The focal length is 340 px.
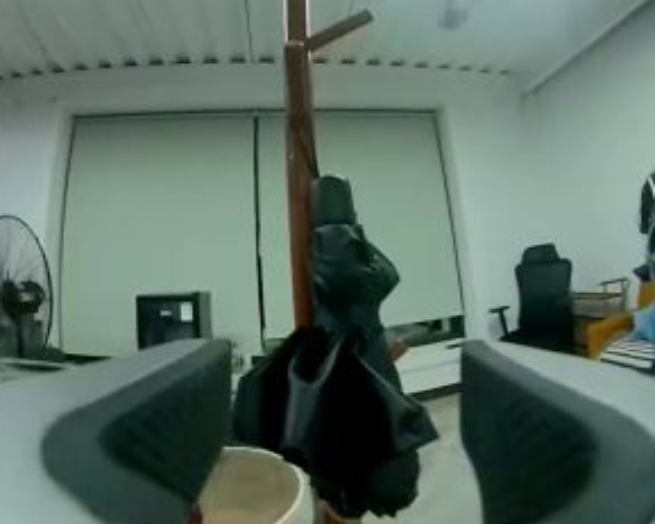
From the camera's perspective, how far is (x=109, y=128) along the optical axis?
8.857ft

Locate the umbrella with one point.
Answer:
(334, 379)

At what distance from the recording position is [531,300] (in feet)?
9.018

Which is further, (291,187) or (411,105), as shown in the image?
(411,105)

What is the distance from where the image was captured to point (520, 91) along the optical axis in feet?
9.700

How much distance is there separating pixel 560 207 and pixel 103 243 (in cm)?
419.8

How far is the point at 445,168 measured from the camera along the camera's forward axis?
3.049 metres

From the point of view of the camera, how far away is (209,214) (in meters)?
2.817

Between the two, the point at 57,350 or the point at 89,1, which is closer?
the point at 89,1

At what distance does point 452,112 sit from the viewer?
9.416 feet

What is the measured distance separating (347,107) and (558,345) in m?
2.671

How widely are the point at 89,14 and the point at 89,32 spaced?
0.232 meters

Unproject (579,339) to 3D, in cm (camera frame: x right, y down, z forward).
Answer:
(199.8, 72.4, 245.6)

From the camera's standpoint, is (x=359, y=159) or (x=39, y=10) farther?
(x=359, y=159)

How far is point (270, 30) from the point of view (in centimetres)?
215.3

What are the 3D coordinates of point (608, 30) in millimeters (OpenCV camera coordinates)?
(2237, -1665, 1776)

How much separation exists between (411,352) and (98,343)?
2.639 metres

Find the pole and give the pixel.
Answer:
(295, 37)

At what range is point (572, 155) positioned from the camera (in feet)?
8.639
